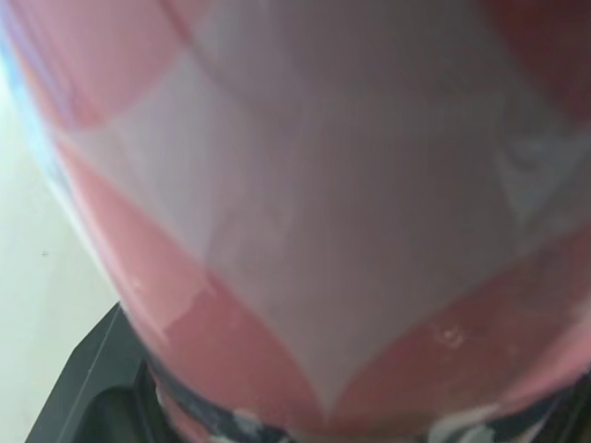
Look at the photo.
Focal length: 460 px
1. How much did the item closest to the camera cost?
Can't tell from the photo
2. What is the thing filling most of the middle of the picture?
It is a shiny, blurry object with a red or pink and greyish pattern, seen very close up.
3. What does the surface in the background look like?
A plain, pale, off-white surface
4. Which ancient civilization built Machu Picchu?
The Inca
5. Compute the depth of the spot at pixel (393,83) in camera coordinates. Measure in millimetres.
53 millimeters
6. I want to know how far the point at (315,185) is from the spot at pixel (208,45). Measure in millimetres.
21 millimeters
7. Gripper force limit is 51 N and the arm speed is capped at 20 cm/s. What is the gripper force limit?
51 N
